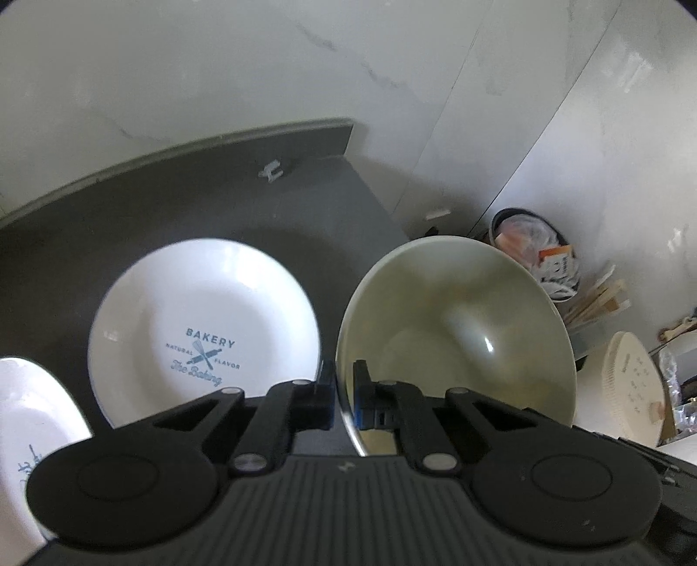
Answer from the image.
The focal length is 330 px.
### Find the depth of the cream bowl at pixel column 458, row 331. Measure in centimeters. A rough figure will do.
approx. 21 cm

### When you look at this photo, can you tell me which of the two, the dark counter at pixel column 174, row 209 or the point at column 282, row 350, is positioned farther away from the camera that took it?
the dark counter at pixel column 174, row 209

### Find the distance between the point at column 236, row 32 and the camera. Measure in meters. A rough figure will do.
approx. 0.21 m

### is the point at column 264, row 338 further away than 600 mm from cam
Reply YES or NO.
NO

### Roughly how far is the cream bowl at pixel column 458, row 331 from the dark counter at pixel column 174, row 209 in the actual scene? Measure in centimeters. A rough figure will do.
approx. 30 cm

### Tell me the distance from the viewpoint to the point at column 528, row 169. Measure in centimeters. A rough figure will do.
approx. 71 cm

